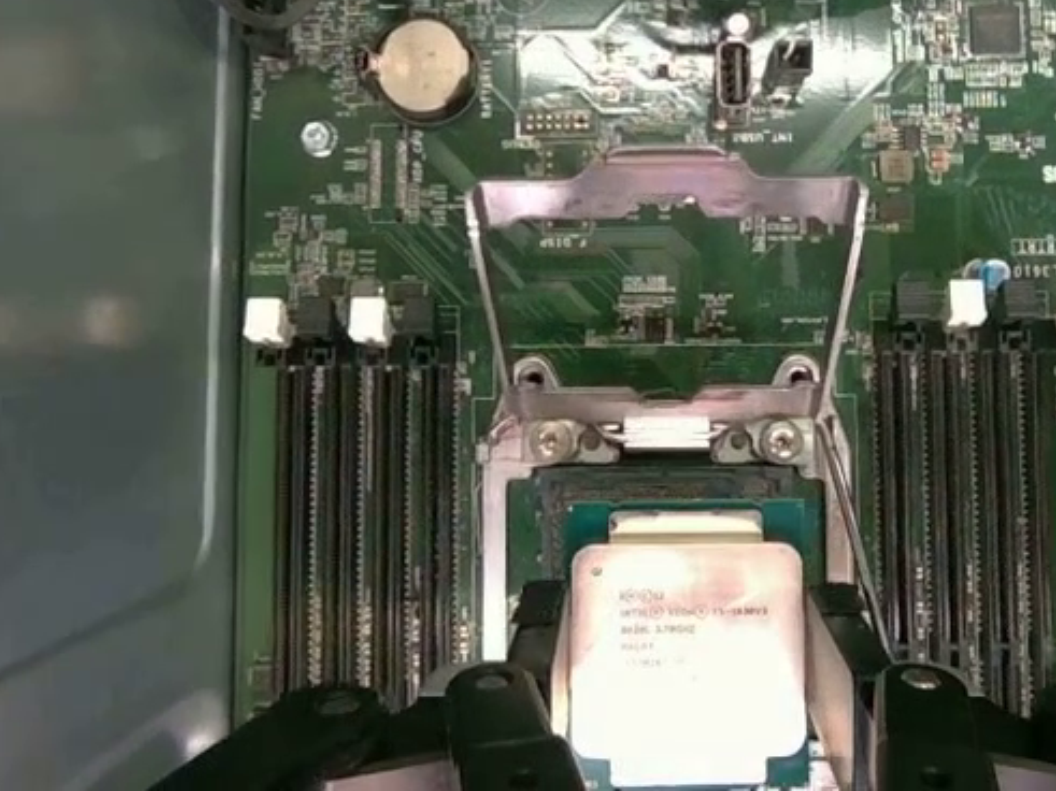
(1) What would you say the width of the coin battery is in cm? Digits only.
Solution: 2.2
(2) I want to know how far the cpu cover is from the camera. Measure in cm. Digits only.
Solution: 18.5
